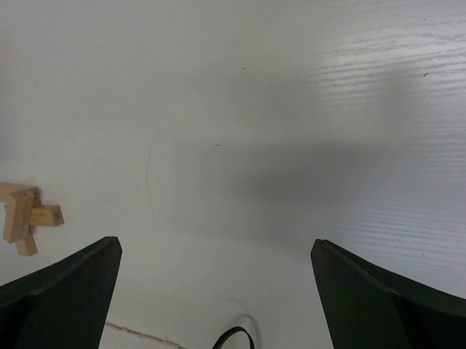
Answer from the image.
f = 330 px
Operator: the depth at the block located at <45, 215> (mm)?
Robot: 408 millimetres.
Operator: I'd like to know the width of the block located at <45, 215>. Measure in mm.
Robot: 27 millimetres.
